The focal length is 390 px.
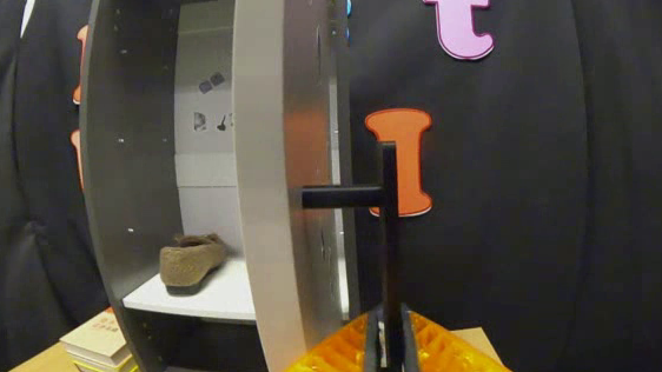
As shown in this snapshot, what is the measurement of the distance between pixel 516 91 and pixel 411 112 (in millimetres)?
267

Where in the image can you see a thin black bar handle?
[389,236]

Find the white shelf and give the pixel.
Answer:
(203, 297)

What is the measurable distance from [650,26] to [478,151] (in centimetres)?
57.4

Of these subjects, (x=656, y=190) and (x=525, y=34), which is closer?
(x=656, y=190)

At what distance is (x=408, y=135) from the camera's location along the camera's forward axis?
85.7 cm

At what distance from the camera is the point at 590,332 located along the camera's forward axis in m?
0.808

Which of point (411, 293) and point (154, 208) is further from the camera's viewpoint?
point (411, 293)

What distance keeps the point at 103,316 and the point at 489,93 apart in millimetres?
1113

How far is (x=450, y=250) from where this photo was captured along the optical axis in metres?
0.874

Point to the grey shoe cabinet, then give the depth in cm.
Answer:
(123, 106), 54.6 cm

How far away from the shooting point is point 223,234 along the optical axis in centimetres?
76.6

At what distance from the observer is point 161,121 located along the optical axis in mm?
688

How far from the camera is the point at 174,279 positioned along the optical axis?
0.521 meters

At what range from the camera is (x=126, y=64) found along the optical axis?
21.25 inches

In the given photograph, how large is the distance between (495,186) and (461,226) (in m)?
0.135

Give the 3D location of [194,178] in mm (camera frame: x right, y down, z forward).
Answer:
(-277, -14, 752)

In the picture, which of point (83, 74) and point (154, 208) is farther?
point (154, 208)

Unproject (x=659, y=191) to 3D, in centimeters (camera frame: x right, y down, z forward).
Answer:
(73.6, 3.3, 64.5)

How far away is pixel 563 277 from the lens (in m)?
0.837
